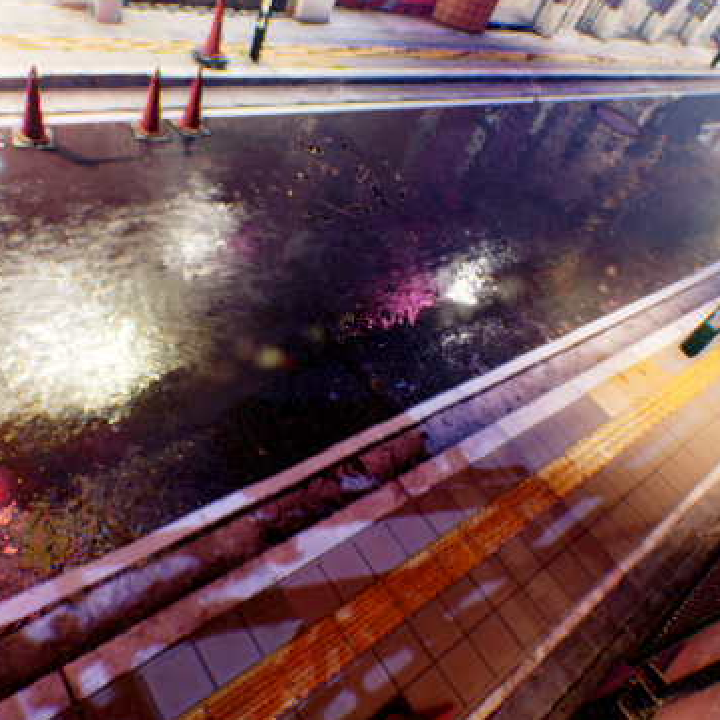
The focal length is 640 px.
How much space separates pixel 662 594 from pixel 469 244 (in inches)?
193

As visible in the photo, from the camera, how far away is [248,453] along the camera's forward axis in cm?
547

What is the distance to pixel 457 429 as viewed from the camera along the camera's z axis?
6.44 meters

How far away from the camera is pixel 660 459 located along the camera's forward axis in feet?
22.6

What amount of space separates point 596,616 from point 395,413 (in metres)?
2.44

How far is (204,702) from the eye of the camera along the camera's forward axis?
401 cm

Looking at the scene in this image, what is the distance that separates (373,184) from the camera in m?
8.92

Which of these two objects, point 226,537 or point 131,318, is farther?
point 131,318

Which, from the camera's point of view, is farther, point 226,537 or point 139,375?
point 139,375

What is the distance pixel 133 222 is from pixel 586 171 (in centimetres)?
858

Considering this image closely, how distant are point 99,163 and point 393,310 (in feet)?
12.1

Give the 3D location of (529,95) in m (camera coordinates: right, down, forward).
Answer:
(3.66, -5.68, 13.43)

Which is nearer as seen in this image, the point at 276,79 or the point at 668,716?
the point at 668,716

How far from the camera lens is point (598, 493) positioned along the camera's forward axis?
20.5 feet

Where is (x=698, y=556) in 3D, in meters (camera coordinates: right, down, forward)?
(3.21, 1.84, 6.12)

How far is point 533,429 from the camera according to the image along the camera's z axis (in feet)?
21.4

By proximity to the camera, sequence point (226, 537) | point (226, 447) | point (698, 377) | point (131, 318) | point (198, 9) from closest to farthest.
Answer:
point (226, 537) < point (226, 447) < point (131, 318) < point (698, 377) < point (198, 9)

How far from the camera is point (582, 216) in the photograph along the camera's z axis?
34.6 ft

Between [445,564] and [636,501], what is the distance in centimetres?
238

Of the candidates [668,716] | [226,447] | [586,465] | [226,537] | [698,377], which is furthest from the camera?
[698,377]

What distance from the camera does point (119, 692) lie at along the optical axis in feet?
12.8

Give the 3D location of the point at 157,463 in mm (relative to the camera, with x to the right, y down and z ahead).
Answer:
(-1577, 800, 5128)

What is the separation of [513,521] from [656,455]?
2.26 m
